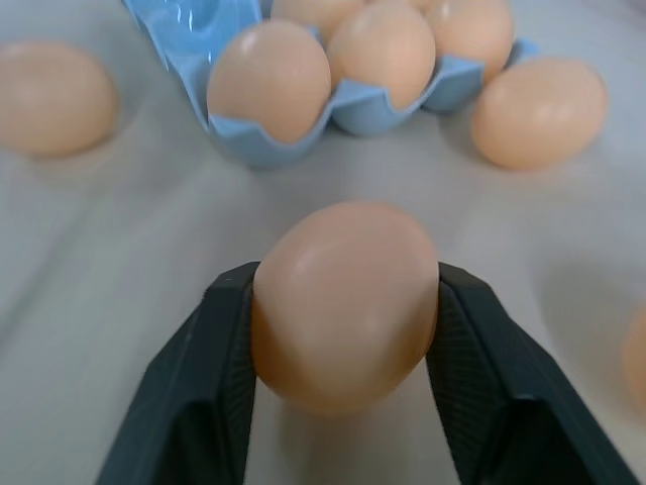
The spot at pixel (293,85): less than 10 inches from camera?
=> yes
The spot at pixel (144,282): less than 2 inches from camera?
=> no
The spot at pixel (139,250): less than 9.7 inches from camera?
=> yes
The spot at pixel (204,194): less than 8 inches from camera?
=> yes
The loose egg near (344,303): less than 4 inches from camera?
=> yes
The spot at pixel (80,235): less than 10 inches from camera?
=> yes
